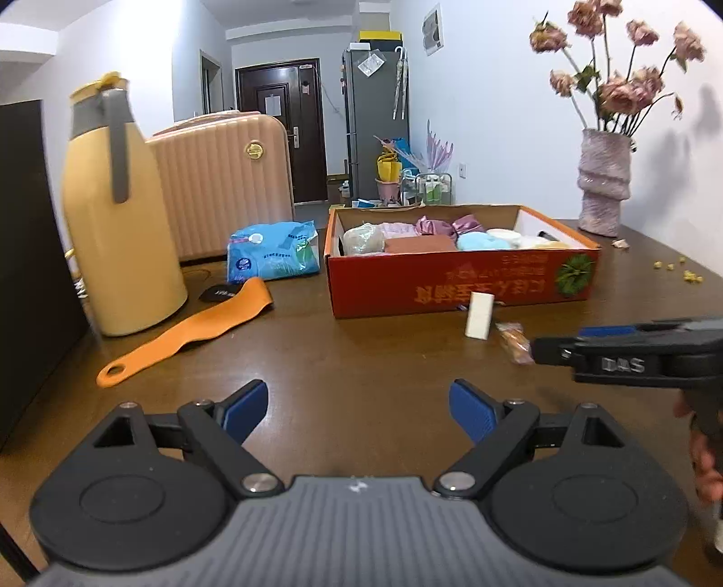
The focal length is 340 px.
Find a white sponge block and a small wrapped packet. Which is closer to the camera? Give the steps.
White sponge block: pixel (478, 314), depth ≈ 30.9 cm
Small wrapped packet: pixel (515, 342), depth ≈ 28.0 cm
Compare the depths: 28.0 < 30.9
Answer: small wrapped packet
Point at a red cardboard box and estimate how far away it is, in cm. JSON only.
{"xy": [460, 281], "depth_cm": 33.9}
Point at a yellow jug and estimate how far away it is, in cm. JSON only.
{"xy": [118, 216], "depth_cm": 28.8}
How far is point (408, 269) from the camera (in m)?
0.33
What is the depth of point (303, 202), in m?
4.62
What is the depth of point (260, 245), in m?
0.44
